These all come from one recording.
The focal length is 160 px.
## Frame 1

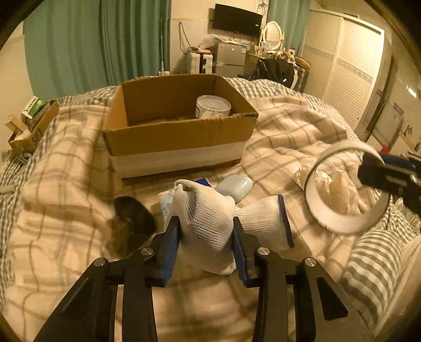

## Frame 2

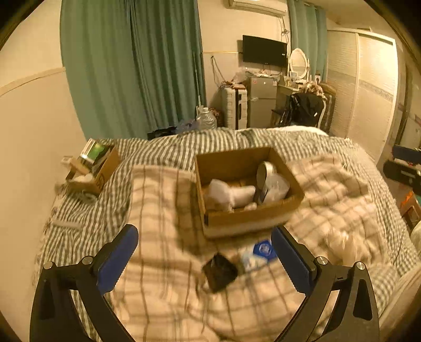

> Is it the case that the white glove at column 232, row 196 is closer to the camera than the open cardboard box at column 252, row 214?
No.
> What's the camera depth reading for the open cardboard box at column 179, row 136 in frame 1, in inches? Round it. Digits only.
8
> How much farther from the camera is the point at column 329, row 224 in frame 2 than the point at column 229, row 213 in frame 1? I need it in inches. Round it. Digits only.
7
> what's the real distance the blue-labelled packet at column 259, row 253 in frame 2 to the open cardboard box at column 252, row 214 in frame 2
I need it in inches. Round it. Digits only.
3
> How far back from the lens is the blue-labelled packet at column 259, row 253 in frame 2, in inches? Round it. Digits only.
11
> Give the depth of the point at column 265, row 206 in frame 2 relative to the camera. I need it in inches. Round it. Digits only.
11
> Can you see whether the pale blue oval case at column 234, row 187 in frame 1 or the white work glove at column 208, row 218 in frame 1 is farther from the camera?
pale blue oval case
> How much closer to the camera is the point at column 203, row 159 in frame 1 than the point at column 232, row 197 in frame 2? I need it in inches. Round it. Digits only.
5
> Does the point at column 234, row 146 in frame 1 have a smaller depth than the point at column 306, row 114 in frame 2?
Yes.
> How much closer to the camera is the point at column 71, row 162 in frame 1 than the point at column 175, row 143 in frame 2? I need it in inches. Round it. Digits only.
15
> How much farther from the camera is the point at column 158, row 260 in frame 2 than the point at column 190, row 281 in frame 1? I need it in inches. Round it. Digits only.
5
